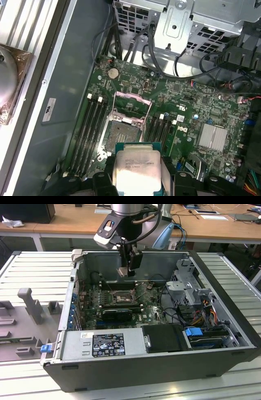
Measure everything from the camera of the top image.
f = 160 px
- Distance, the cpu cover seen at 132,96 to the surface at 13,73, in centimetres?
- About 24.0 cm.
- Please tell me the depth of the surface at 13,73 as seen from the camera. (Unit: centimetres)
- About 31.7 cm.
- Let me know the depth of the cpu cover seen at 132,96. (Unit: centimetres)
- About 30.6 cm.
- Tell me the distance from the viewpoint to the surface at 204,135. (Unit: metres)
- About 0.291 m.
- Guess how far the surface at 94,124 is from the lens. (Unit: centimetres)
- About 30.3 cm.
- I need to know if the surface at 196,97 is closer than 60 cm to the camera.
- Yes.
